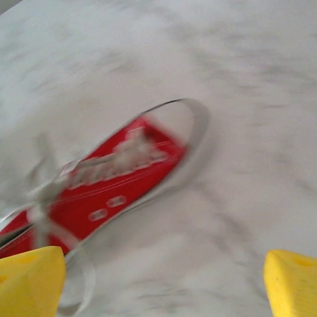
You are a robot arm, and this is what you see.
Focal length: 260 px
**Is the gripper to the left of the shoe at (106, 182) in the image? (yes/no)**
no

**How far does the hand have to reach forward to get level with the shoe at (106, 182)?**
0.129 meters

